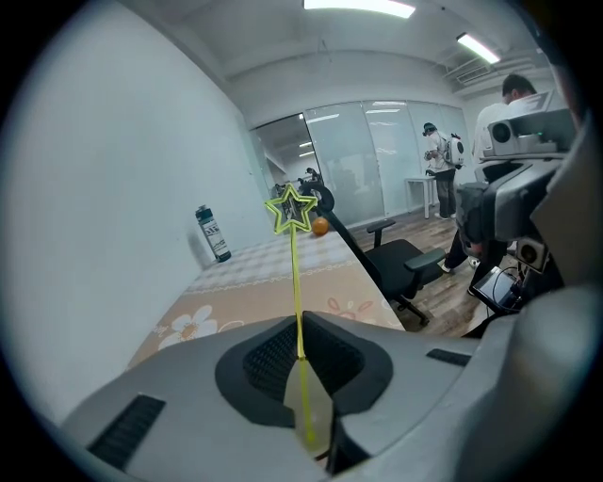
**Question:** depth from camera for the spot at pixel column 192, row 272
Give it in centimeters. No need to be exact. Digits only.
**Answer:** 51

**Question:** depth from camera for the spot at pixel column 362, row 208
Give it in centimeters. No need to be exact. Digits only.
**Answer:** 274

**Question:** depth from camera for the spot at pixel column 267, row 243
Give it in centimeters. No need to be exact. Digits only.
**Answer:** 65

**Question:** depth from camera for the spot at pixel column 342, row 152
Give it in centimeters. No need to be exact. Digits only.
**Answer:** 233

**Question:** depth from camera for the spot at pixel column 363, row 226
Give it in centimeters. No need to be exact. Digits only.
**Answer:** 285

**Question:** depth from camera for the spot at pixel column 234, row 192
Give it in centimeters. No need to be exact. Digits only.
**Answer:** 108

